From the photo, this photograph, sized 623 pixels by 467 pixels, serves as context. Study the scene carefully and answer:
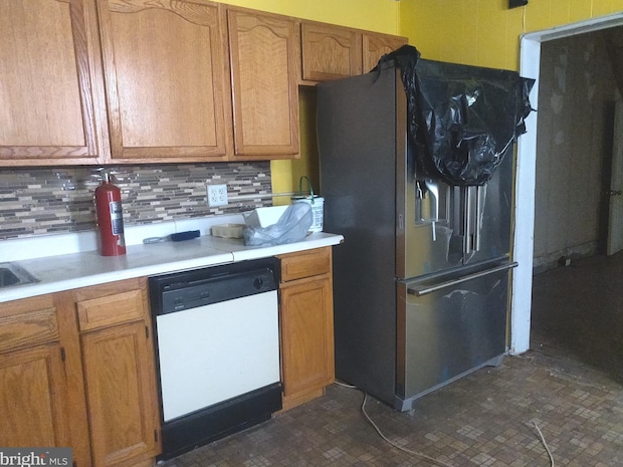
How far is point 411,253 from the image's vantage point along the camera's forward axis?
2.22 meters

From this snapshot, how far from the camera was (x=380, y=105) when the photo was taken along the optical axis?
86.5 inches

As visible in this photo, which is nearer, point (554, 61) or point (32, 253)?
point (32, 253)

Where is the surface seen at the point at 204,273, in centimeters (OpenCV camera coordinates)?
(-44, 17, 195)

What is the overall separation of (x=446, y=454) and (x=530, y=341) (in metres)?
1.41

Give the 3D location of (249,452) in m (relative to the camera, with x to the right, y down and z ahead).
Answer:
(-0.27, 0.94, 2.04)

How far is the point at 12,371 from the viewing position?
5.17 feet

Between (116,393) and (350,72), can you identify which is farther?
(350,72)

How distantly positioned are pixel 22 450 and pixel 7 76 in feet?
4.35

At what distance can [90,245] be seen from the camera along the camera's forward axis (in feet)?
7.22

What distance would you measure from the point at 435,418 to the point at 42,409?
1.66m

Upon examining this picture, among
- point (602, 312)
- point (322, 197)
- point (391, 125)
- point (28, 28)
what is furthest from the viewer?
point (602, 312)

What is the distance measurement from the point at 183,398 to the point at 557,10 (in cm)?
257

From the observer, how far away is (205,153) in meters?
2.22

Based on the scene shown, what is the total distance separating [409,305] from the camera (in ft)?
7.35

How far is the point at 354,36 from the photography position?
8.89ft

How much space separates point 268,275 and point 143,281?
55 centimetres

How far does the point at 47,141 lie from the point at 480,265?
2.14m

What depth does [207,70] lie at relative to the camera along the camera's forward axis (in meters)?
2.18

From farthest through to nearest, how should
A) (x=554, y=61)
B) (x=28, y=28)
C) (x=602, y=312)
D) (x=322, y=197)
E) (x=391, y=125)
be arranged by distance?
1. (x=554, y=61)
2. (x=602, y=312)
3. (x=322, y=197)
4. (x=391, y=125)
5. (x=28, y=28)

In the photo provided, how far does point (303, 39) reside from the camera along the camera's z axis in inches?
98.1

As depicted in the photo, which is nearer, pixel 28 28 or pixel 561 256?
pixel 28 28

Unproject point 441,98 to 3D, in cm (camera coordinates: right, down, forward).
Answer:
(58, -60, 210)
